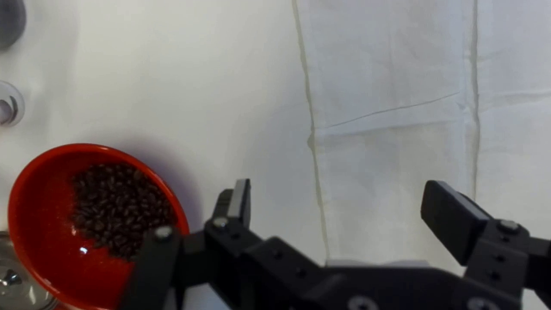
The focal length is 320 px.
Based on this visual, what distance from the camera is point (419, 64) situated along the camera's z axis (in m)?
0.268

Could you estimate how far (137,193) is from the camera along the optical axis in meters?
0.304

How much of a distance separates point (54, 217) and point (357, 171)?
29.4cm

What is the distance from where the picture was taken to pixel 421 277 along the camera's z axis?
9.3 cm

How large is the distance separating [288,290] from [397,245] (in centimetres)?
26.3

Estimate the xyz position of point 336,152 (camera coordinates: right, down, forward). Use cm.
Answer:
(5.6, -0.3, 29.3)

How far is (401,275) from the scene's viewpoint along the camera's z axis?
94 mm

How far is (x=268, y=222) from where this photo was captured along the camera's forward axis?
31.8 centimetres

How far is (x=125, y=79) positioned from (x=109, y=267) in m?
0.186

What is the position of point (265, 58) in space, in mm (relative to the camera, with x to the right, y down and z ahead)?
(-9, -85, 278)

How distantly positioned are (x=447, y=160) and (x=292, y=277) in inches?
9.97

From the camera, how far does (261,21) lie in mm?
271

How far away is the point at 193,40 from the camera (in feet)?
0.917

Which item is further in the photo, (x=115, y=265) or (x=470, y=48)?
(x=115, y=265)

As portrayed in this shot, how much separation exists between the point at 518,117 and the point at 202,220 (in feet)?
1.001

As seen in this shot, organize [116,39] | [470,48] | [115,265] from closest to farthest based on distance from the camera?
[470,48] < [116,39] < [115,265]

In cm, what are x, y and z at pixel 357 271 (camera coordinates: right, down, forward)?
(2.4, 3.4, 9.4)

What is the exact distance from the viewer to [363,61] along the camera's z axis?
0.889 ft

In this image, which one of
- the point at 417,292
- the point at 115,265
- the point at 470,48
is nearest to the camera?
the point at 417,292

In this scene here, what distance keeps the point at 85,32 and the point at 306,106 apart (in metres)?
0.211

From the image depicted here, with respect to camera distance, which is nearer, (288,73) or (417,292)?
(417,292)

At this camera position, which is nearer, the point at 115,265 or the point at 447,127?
the point at 447,127

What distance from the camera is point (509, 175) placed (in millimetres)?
285
